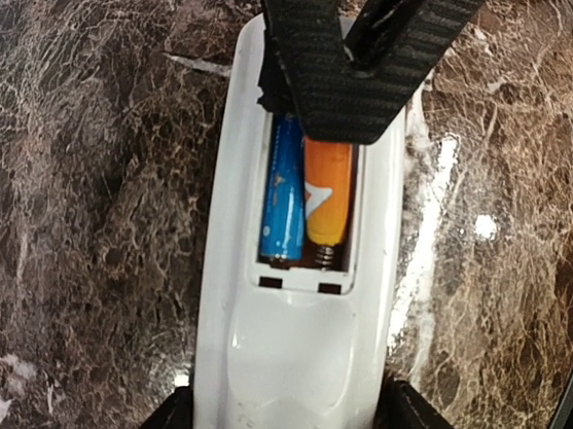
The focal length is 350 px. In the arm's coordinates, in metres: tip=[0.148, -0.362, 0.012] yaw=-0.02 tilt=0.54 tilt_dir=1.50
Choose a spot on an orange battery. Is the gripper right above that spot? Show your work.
Orange battery: pixel (329, 162)
Going straight down, the gripper lands at: (293, 402)
Gap right in the picture ≈ 0.008 m
Gap up in the picture ≈ 0.063 m
Picture right, in the arm's axes = (cos(yaw), sin(yaw)) = (cos(-0.02), sin(-0.02)) = (1.000, -0.020)
Picture up, in the arm's axes = (-sin(yaw), cos(yaw)) = (0.020, 1.000)
Move = gap right * picture right + gap up * picture up = 0.008 * (1.000, -0.020) + 0.063 * (0.020, 1.000) = (0.009, 0.063) m
Goal = tip + move = (0.148, -0.362) + (0.009, 0.063) = (0.157, -0.299) m
Distance to move = sqrt(0.009^2 + 0.063^2) = 0.064 m
Lined up (within 0.02 m)? 0.064 >= 0.02, so no
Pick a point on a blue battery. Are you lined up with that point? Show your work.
Blue battery: pixel (284, 216)
Going straight down, the gripper lands at: (293, 402)
Gap right in the picture ≈ -0.002 m
Gap up in the picture ≈ 0.052 m
Picture right, in the arm's axes = (cos(yaw), sin(yaw)) = (cos(-0.02), sin(-0.02)) = (1.000, -0.020)
Picture up, in the arm's axes = (-sin(yaw), cos(yaw)) = (0.020, 1.000)
Move = gap right * picture right + gap up * picture up = -0.002 * (1.000, -0.020) + 0.052 * (0.020, 1.000) = (-0.001, 0.052) m
Goal = tip + move = (0.148, -0.362) + (-0.001, 0.052) = (0.147, -0.310) m
Distance to move = sqrt((-0.001)^2 + 0.052^2) = 0.052 m
Lined up (within 0.02 m)? 0.052 >= 0.02, so no
